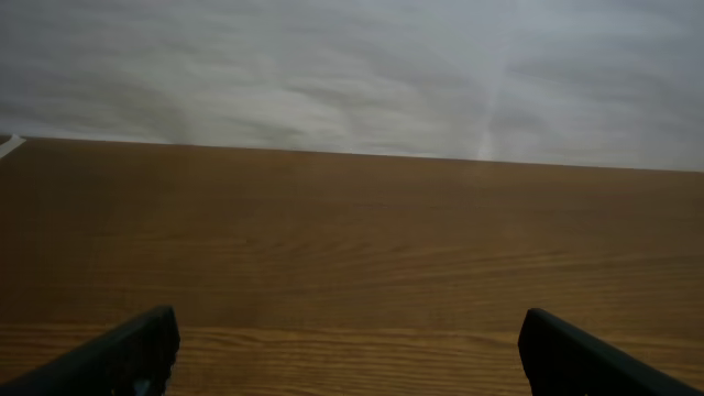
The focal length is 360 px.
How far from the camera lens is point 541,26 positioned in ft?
1.790

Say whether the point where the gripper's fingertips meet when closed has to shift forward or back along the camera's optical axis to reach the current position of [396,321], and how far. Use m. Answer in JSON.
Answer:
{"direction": "forward", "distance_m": 0.222}

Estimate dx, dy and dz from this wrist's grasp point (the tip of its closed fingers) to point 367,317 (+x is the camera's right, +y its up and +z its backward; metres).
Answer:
(0.021, -0.071, -0.225)

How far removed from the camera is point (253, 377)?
266mm

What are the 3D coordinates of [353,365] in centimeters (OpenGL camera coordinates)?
(0.8, -13.1, -27.9)

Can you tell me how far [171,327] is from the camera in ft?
0.317

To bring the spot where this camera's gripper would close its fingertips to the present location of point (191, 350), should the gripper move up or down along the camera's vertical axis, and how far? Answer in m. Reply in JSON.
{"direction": "down", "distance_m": 0.085}

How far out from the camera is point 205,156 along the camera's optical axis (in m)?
0.595

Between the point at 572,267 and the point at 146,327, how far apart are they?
0.440m

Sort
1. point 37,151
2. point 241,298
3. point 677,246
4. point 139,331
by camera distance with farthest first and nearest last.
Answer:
1. point 37,151
2. point 677,246
3. point 241,298
4. point 139,331

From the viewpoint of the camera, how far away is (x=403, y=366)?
0.920 feet

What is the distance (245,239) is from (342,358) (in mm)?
186

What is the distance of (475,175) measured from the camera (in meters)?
0.597

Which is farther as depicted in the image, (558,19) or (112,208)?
(558,19)

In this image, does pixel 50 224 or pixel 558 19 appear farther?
pixel 558 19

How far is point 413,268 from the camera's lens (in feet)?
1.251

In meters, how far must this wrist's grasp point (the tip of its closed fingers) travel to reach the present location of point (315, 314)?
0.236

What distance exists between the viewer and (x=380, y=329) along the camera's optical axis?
310 mm

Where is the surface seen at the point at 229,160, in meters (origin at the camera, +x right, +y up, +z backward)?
(-0.191, 0.065, -0.592)

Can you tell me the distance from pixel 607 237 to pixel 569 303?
169 millimetres

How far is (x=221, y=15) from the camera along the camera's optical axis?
0.534 metres

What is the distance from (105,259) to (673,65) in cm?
85.8

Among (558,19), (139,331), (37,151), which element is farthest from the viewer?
(37,151)

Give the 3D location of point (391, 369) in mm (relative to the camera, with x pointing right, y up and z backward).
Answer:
(37, -133, -278)

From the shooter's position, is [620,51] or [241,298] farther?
[620,51]

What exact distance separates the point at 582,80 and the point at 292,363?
2.051ft

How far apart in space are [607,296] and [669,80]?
46.0cm
